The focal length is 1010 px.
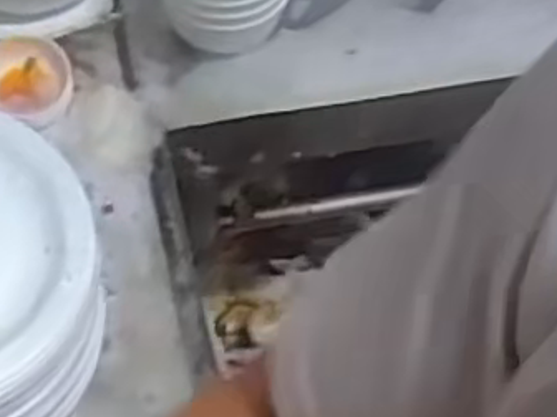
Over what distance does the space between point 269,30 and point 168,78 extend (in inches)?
3.76

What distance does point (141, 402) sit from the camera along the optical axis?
67.0 centimetres

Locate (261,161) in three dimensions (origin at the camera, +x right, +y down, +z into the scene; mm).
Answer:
(-15, -37, 809)

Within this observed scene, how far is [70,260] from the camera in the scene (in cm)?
60.4

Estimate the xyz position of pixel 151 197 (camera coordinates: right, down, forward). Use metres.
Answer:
(-0.096, -0.008, 0.753)

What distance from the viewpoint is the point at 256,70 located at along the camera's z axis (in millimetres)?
825

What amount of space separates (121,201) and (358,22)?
26.2cm

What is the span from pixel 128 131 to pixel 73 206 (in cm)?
18.1

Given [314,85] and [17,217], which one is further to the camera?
[314,85]

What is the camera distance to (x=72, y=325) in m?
0.585

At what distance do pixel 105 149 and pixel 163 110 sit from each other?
59 millimetres

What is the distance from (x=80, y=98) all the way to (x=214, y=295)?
0.419 metres

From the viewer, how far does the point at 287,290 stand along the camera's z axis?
1140 mm

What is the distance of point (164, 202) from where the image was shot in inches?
29.76

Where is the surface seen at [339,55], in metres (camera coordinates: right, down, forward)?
(0.047, -0.125, 0.845)

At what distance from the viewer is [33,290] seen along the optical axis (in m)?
0.586

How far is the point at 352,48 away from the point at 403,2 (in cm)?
7.4

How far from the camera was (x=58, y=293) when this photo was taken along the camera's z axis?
0.587 m

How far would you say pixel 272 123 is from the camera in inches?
30.52

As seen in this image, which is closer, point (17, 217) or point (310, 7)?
point (17, 217)
